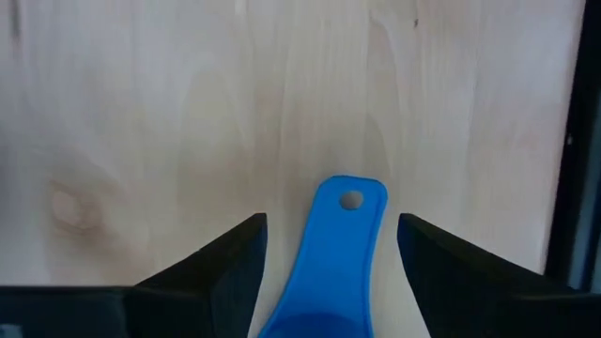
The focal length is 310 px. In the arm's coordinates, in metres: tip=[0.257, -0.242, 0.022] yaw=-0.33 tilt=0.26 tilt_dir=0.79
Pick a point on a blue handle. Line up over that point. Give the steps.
Blue handle: at (349, 200)
Going straight down, the gripper lands at: (319, 209)
Gap right in the picture ≈ 0.014 m
Gap up in the picture ≈ 0.003 m
Picture right, in the arm's axes = (cos(yaw), sin(yaw)) = (cos(-0.33), sin(-0.33)) = (0.946, -0.324)
Picture up, in the arm's axes = (-sin(yaw), cos(yaw)) = (0.324, 0.946)
Move = gap right × picture right + gap up × picture up = 0.014 × (0.946, -0.324) + 0.003 × (0.324, 0.946) = (0.014, -0.002) m
Target = tip + move = (0.257, -0.242) + (0.014, -0.002) = (0.271, -0.244) m
Distance to move = √(0.014² + (-0.002)²) = 0.014 m
Already lined up (within 0.02 m)? 0.014 < 0.02, so yes
